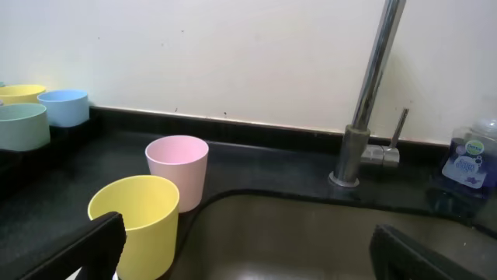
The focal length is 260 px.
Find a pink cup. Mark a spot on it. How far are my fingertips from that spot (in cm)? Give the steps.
Where the fingertips would meet: at (248, 220), depth ≈ 9.9 cm
Pink cup: at (177, 171), depth ≈ 29.0 cm
Forward = object depth - fingertip depth = 29.0 - 9.9 = 19.1 cm
Right of the fingertips ≈ -8.0 cm
Down from the fingertips ≈ 0.2 cm
Total distance = √(forward² + right² + down²) = √(19.1² + (-8.0)² + 0.2²) = 20.7 cm
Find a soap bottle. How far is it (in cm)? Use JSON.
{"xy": [470, 166], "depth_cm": 42.4}
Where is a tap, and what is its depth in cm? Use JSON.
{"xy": [365, 117], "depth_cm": 38.6}
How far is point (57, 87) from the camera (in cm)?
52.1
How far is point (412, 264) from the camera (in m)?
0.073
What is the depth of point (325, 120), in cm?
49.6
